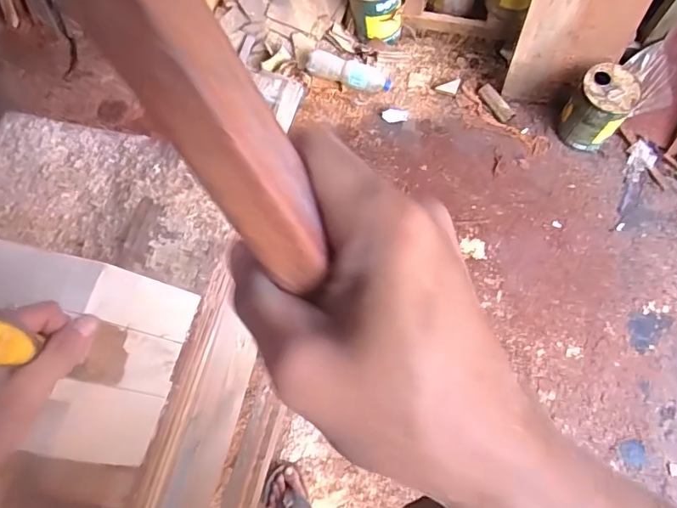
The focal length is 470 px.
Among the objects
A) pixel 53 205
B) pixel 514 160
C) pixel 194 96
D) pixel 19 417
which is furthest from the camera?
pixel 514 160

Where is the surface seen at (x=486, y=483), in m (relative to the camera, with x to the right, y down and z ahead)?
(0.046, 0.071, 0.143)

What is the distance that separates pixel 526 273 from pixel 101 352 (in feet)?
3.68

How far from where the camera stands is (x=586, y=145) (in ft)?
4.71

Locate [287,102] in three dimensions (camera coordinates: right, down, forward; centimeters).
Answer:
(-6.4, -19.8, 62.7)

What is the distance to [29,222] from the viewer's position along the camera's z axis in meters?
0.60

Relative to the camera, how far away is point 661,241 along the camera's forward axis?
132.0 cm

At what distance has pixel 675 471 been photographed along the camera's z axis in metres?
1.12

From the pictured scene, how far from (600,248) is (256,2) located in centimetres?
136.6

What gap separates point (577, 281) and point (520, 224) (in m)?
0.23

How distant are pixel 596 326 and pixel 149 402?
116.6 centimetres

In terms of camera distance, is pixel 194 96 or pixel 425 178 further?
pixel 425 178

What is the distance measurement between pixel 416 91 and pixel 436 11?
28.0 cm

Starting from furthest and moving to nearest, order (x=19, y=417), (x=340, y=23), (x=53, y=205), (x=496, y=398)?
1. (x=340, y=23)
2. (x=53, y=205)
3. (x=19, y=417)
4. (x=496, y=398)

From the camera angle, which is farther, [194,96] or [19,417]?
[19,417]

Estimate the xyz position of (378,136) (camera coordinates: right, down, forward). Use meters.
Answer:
(0.134, -0.383, 1.540)

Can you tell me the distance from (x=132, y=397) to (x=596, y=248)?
4.201 ft

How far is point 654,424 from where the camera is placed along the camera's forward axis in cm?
116.3

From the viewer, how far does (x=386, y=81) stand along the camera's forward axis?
5.146 feet

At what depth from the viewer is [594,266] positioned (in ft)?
4.29

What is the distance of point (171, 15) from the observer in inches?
4.15

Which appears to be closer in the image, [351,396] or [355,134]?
[351,396]

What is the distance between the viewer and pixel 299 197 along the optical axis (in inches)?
5.52
